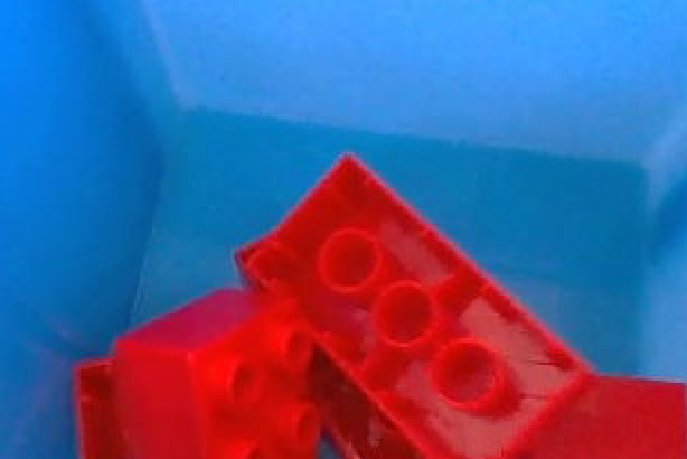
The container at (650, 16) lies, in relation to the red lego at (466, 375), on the right side of it in the image.
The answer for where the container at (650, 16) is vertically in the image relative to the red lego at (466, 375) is up.
